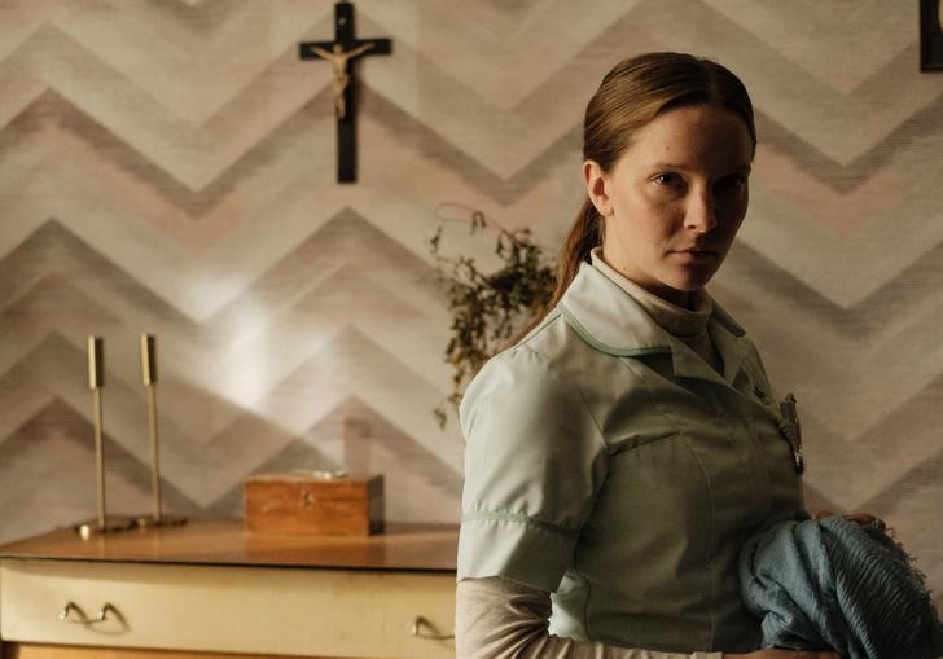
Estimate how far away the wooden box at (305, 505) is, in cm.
261.1
